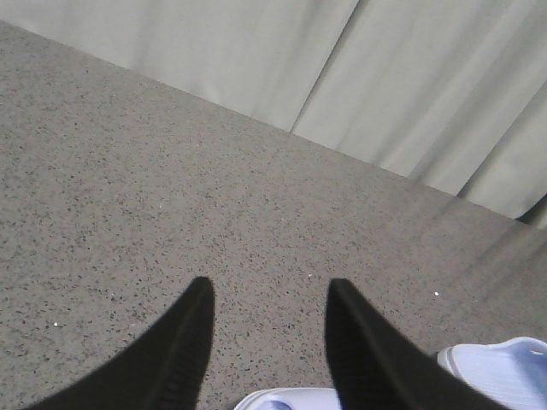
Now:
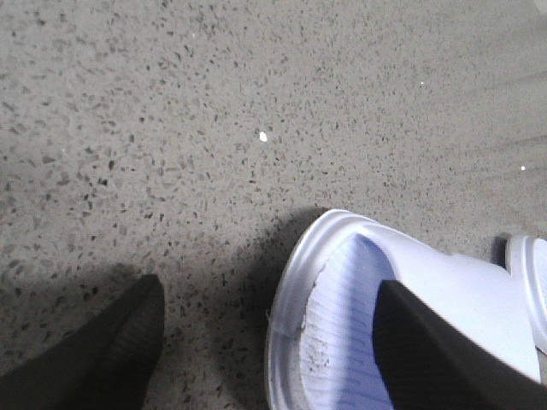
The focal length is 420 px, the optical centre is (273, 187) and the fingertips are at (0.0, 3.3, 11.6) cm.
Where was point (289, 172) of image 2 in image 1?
[219, 380]
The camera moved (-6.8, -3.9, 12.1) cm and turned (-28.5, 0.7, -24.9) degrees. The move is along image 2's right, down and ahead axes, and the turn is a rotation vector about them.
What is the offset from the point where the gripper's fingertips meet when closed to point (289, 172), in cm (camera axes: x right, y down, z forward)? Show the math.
Same point in image 1: (219, 380)
Lens distortion: small
Corrected for the turn = (219, 380) rotated by (28.5, -0.7, 24.9) degrees = (191, 127)
Parallax in x = 191 - 289 = -98 px
Pixels from centre = 191 - 273 = -82 px
Depth = (focal length × move right - pixels from centre × move ahead) / parallax = (420 × (-6.8) - (-82) × 12.1) / (-98) = (-2856 - (-992.2)) / (-98) = -1863.8 / (-98) = 19.0 cm
Right of the camera = (x - centre x) × depth / focal length = (289 - 273) × 19.0 / 420 = 0.7 cm
Down from the camera = (y - centre y) × depth / focal length = (172 - 187) × 19.0 / 420 = -0.7 cm
From the fingertips = (right, down, depth) - fingertips = (0.7, -0.7, 19.0) - (0.0, 3.3, 11.6) = (0.7, -4.0, 7.4) cm
Would closing now pinch that exact spot? no
